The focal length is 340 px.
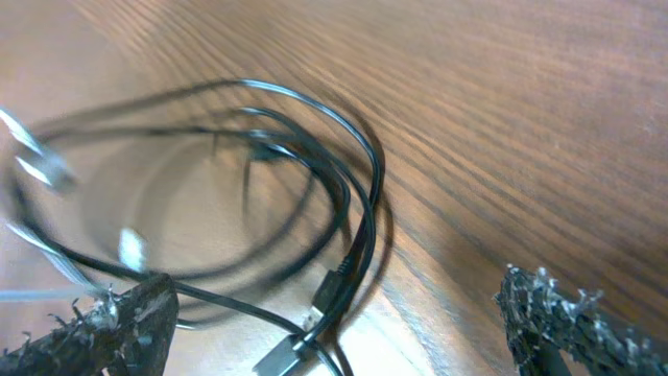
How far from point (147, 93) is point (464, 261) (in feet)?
1.166

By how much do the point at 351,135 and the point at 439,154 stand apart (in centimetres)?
5.8

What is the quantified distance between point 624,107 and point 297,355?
0.636ft

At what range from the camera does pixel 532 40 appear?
0.176 metres

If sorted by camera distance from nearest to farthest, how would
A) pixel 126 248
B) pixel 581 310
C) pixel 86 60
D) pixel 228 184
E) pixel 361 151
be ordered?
pixel 581 310 < pixel 361 151 < pixel 228 184 < pixel 126 248 < pixel 86 60

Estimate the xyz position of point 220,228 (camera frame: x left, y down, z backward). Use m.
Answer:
(0.078, 0.030, -0.241)

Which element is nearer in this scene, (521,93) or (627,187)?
(627,187)

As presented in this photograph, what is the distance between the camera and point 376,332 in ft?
0.546

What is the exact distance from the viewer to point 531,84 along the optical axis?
0.169 meters

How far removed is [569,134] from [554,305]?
0.111m

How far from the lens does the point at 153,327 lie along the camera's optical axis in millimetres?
85

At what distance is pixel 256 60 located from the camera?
28.6cm

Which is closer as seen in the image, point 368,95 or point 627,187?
point 627,187

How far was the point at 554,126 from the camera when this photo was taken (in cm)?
15.8

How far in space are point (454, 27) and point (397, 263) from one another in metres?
0.144

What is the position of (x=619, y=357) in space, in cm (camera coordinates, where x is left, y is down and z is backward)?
(-5.0, 3.0, -5.8)

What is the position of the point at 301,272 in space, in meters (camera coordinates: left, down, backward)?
(0.017, 0.050, -0.198)

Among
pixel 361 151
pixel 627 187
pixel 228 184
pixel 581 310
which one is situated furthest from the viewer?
pixel 228 184

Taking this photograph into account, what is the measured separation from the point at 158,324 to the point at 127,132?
328 millimetres

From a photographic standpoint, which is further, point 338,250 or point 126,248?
point 126,248

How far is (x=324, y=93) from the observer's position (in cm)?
23.6

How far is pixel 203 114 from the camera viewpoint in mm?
297

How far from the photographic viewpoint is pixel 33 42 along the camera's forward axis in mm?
632
